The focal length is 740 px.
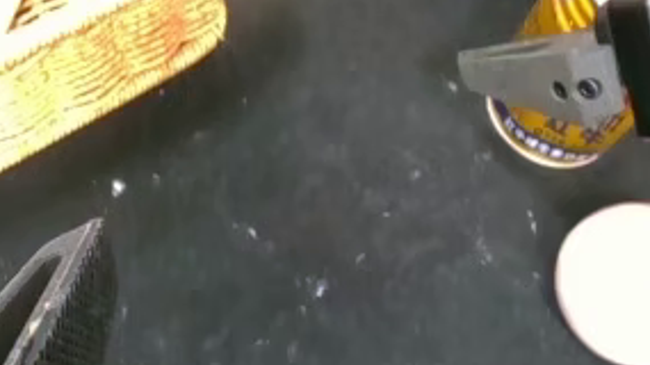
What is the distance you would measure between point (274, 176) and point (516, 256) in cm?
11.0

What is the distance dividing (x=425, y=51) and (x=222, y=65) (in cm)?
9.6

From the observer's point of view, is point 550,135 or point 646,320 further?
point 550,135

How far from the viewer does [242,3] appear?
0.351m

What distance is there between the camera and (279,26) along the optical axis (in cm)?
34.9

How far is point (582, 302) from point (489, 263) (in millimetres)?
41

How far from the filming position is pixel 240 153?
0.318m

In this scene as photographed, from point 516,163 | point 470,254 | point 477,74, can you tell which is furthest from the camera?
point 516,163

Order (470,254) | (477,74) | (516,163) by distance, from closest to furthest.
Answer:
(477,74)
(470,254)
(516,163)

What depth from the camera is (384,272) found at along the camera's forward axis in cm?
30.5

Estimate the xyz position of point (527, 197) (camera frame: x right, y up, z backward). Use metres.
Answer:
(0.091, -0.007, -0.332)

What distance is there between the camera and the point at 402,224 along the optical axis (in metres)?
0.316

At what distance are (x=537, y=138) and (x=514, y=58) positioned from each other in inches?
2.86

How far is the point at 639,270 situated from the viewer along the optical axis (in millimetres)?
300

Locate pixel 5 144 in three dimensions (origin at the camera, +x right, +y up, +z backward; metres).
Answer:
(-0.123, 0.014, -0.288)

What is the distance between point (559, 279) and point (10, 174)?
8.99 inches

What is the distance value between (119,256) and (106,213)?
0.063 ft

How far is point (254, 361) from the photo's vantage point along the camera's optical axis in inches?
11.04

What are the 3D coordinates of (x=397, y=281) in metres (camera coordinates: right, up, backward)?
(0.031, -0.042, -0.304)

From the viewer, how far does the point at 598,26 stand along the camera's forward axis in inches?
9.51

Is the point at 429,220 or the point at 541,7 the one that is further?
the point at 429,220

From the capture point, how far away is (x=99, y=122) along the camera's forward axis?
0.313m

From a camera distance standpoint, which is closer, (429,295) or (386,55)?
(429,295)
